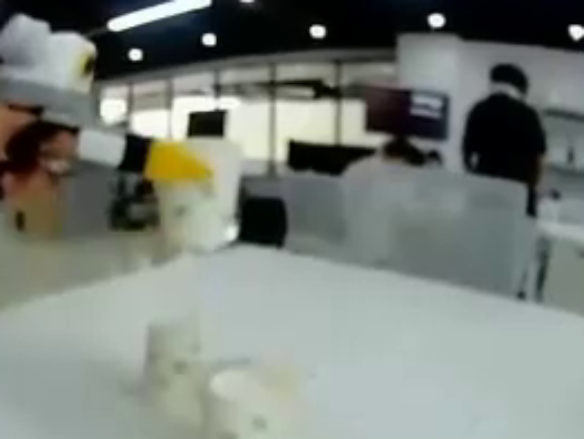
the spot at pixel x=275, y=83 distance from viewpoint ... 233 in.
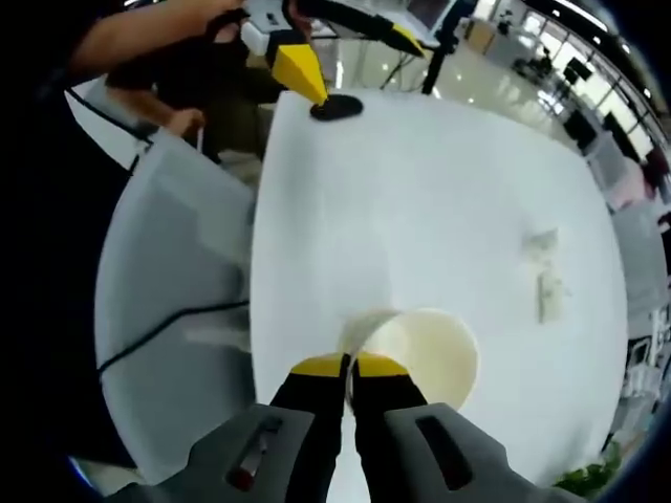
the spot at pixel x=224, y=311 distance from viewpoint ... 10 in.
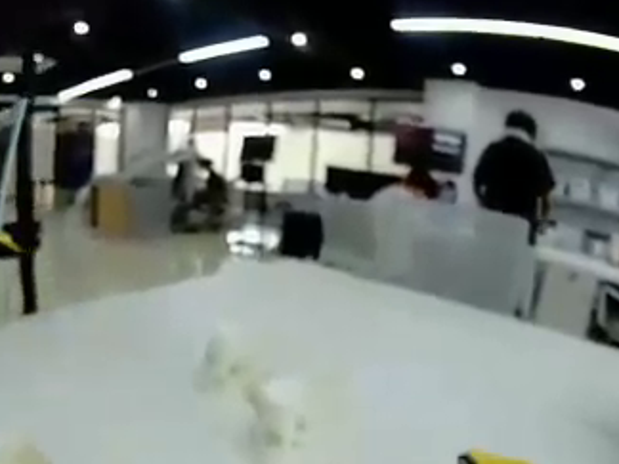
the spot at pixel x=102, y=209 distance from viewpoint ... 199 in.
